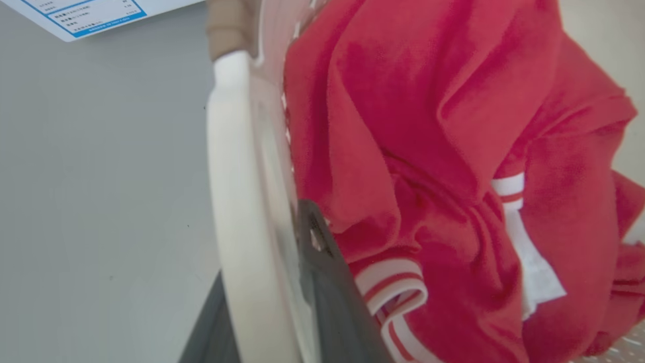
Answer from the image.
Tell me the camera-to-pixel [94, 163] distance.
The depth is 193 mm.
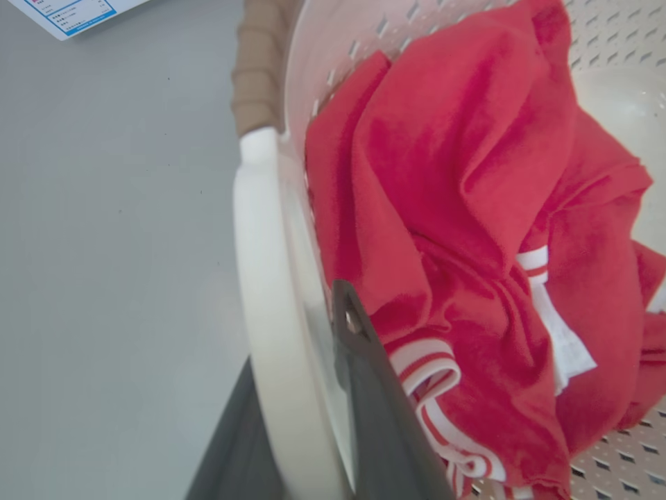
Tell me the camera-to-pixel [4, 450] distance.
The depth is 369 mm.
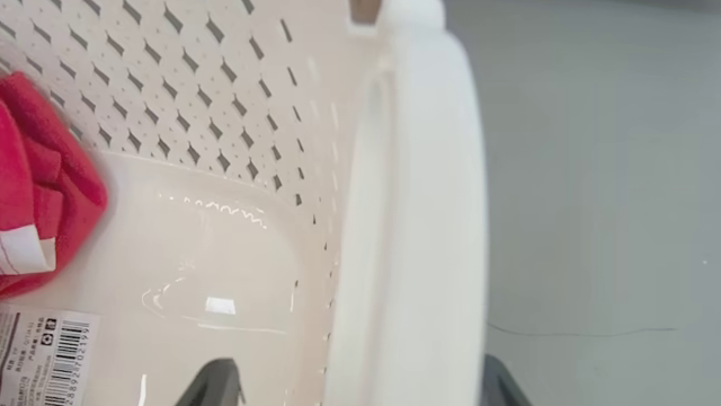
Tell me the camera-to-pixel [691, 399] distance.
The depth is 212 mm.
